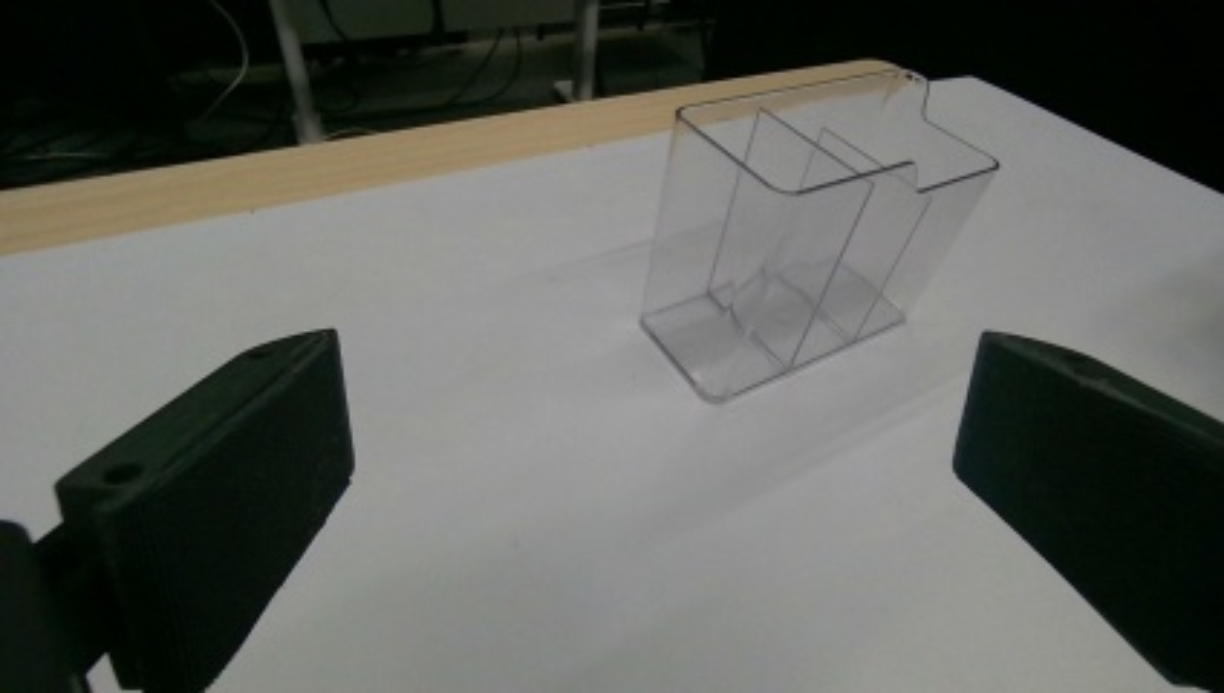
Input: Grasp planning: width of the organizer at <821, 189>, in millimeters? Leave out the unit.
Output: 146
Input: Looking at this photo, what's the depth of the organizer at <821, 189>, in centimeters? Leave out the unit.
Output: 19.4
